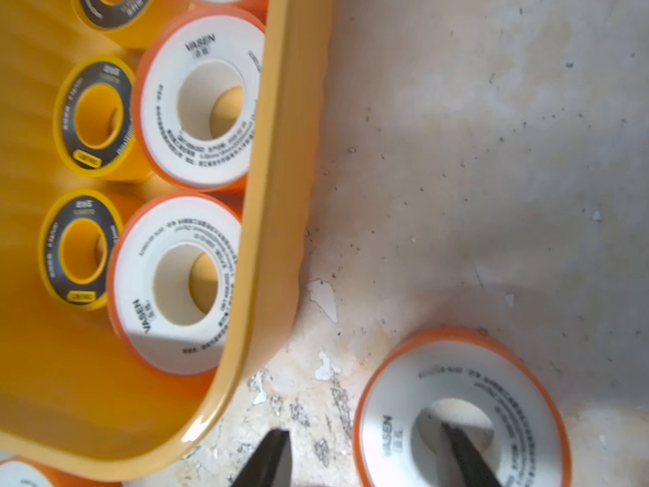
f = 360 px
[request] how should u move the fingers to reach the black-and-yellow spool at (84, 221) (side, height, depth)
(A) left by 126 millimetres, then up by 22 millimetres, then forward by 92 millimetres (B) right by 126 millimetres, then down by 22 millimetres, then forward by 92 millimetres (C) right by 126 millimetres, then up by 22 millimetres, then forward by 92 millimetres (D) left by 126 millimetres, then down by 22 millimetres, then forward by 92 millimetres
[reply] (A)
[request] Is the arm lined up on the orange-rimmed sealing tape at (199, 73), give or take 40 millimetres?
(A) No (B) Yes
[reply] (A)
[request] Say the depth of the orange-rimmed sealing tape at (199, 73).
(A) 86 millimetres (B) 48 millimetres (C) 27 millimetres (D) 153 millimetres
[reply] (D)
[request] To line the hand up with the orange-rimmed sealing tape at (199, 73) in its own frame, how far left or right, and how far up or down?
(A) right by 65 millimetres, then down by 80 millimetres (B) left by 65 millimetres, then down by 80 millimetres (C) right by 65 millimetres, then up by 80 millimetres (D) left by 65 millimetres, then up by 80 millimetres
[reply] (D)
